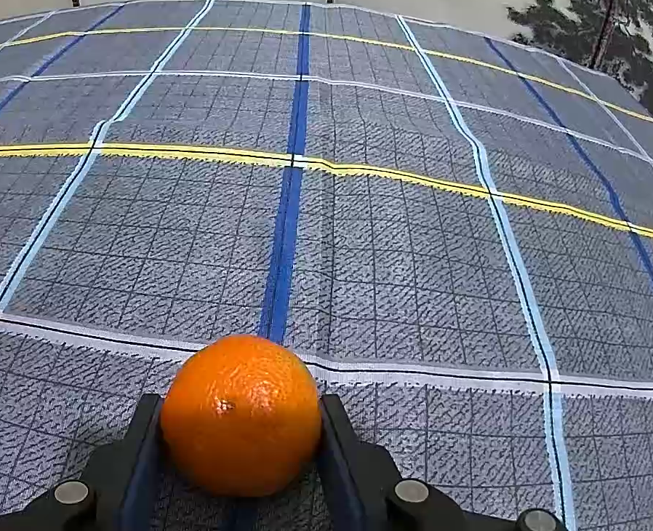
Order the spot at x=81, y=397 and the spot at x=133, y=473 by distance to the camera: which is closest?
=> the spot at x=133, y=473
Can you tell how far the spot at x=190, y=205 is from the camera in millimeters?
=> about 182 millimetres
Identify whichever of the spot at x=364, y=335 and the spot at x=444, y=58 lies farther from the camera.
=> the spot at x=444, y=58
Compare the depth of the spot at x=184, y=433 and the spot at x=219, y=157; which is closer to the camera?
=> the spot at x=184, y=433
